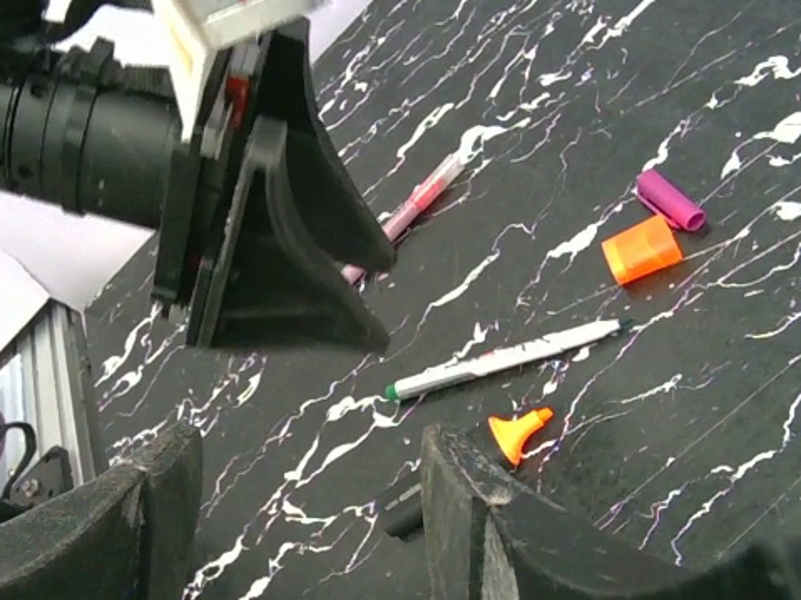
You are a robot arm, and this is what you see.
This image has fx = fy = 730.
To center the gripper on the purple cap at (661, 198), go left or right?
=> right
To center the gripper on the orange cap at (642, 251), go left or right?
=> right
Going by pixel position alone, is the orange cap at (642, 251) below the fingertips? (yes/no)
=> no
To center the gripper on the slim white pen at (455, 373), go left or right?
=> right
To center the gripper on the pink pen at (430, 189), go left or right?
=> right
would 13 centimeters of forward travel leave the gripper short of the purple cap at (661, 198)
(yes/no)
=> yes
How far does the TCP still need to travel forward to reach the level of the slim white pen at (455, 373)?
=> about 0.152 meters
